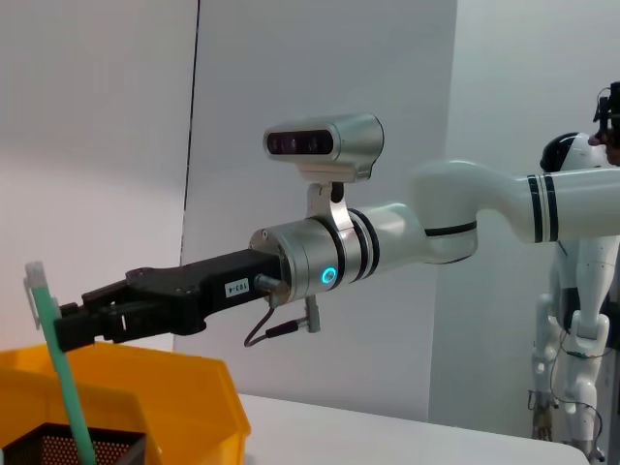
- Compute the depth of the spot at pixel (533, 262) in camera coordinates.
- approximately 264 cm
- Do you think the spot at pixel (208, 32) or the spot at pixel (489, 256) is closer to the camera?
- the spot at pixel (208, 32)
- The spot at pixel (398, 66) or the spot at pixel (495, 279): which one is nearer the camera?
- the spot at pixel (398, 66)
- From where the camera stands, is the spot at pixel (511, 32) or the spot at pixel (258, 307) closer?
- the spot at pixel (258, 307)
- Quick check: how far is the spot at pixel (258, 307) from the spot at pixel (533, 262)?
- approximately 204 cm
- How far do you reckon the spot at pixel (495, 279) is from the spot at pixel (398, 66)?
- approximately 197 cm
